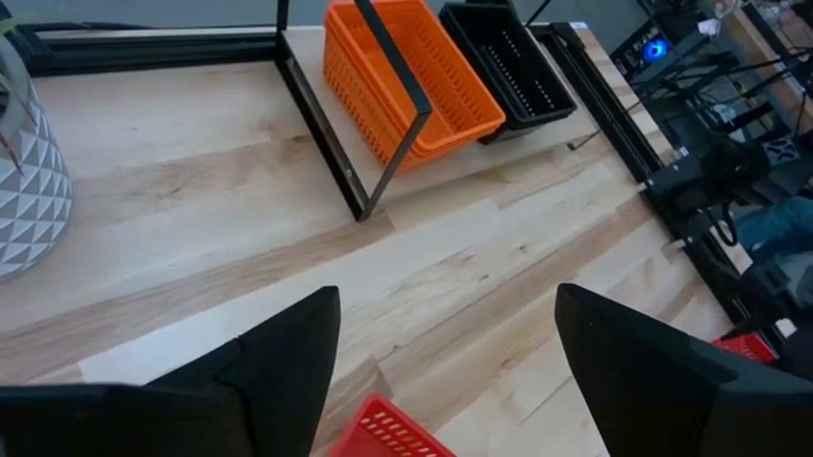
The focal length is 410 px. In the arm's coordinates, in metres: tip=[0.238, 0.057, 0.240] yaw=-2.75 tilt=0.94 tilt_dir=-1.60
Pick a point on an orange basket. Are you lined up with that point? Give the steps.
Orange basket: at (466, 116)
Where the gripper would land, going straight down: (260, 395)
Gap right in the picture ≈ 0.138 m
Gap up in the picture ≈ 0.256 m
Picture right, in the arm's axes = (cos(yaw), sin(yaw)) = (cos(-2.75), sin(-2.75)) = (-0.924, -0.382)
Picture up, in the arm's axes = (-sin(yaw), cos(yaw)) = (0.382, -0.924)
Move = gap right × picture right + gap up × picture up = 0.138 × (-0.924, -0.382) + 0.256 × (0.382, -0.924) = (-0.030, -0.289) m
Target = tip + move = (0.238, 0.057) + (-0.030, -0.289) = (0.208, -0.232) m
Distance to move = √((-0.030)² + (-0.289)²) = 0.291 m
Lined up (within 0.02 m)? 0.291 ≥ 0.02, so no
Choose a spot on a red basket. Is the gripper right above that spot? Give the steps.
Red basket: at (382, 433)
Where the gripper would land, going straight down: (260, 395)
Gap right in the picture ≈ 0.091 m
Gap up in the picture ≈ -0.026 m
Picture right, in the arm's axes = (cos(yaw), sin(yaw)) = (cos(-2.75), sin(-2.75)) = (-0.924, -0.382)
Picture up, in the arm's axes = (-sin(yaw), cos(yaw)) = (0.382, -0.924)
Move = gap right × picture right + gap up × picture up = 0.091 × (-0.924, -0.382) + (-0.026) × (0.382, -0.924) = (-0.094, -0.011) m
Target = tip + move = (0.238, 0.057) + (-0.094, -0.011) = (0.144, 0.046) m
Distance to move = √((-0.094)² + (-0.011)²) = 0.095 m
Lined up (within 0.02 m)? 0.095 ≥ 0.02, so no
